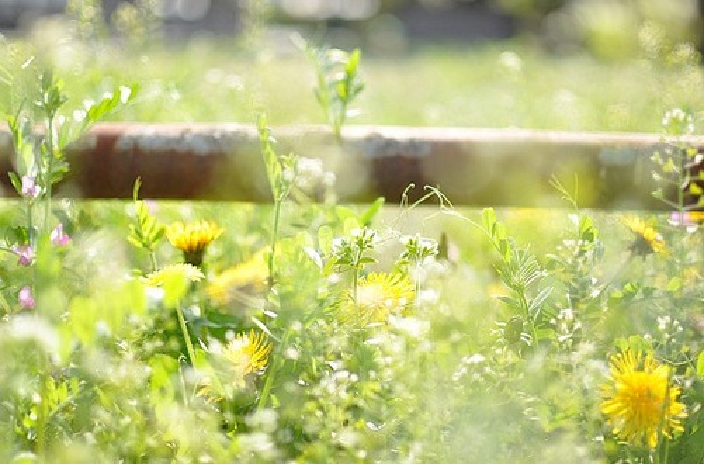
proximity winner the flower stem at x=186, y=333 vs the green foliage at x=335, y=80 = The flower stem.
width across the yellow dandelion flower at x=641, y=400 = 4 centimetres.
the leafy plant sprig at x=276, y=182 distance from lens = 87 centimetres.
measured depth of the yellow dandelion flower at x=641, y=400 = 78 centimetres.
